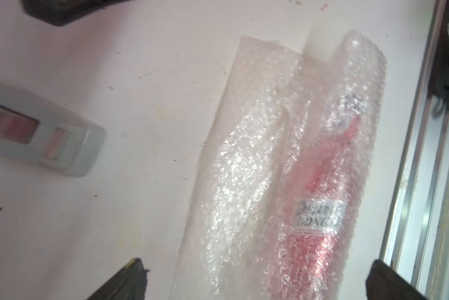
Operator: In the camera's view, which direction should the gripper travel to get farther from the bottle at pixel [316, 211], left or right?
a) right
b) left
Robot: b
Operator: Would moving the gripper left in the camera's view bring it closer to the bottle at pixel [316, 211]?
a) yes
b) no
Robot: b
